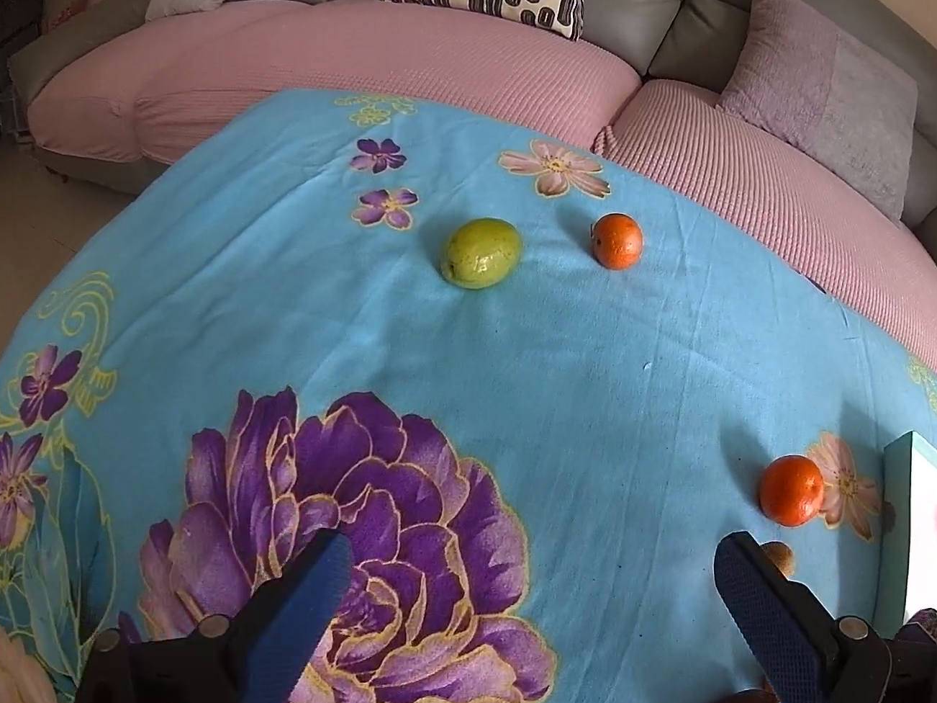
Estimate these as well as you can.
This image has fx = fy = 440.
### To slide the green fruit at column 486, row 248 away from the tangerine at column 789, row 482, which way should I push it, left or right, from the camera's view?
Left

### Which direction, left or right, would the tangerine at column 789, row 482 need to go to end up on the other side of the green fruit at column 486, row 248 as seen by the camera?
Left

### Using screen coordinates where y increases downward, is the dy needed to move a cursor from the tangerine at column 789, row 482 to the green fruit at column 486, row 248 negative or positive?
Negative

